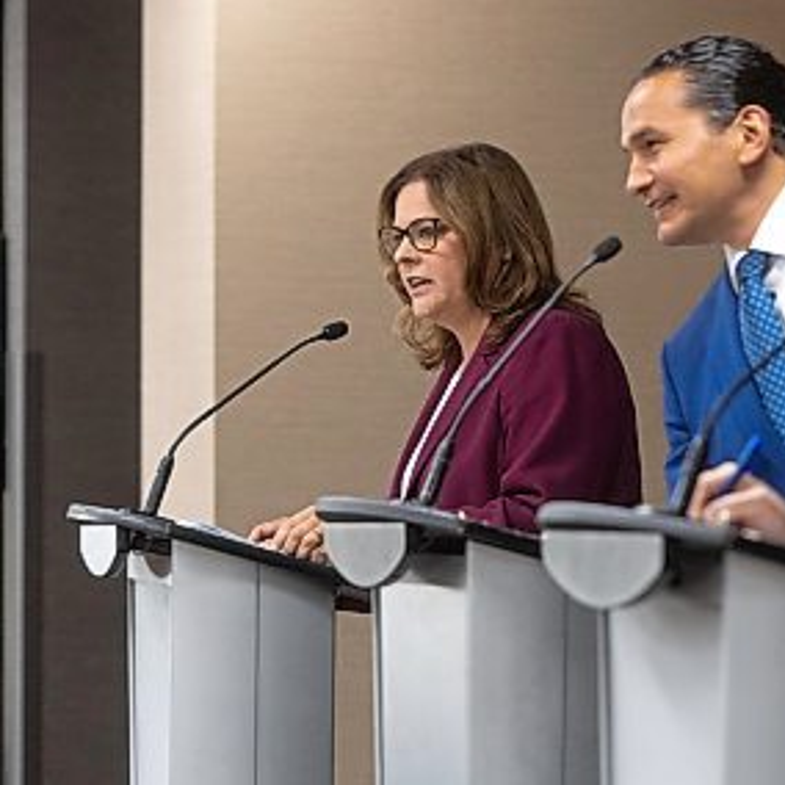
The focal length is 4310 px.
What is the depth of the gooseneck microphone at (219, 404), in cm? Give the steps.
Edge pixels: (140, 510), (343, 319)
Physical size across the view ≈ 38.9 cm
Apparent size = √((343 − 140)² + (510 − 319)²) = 279 px
Depth = focal length × physical size / apparent size = 4310 × 38.9 / 279 = 600.9 cm
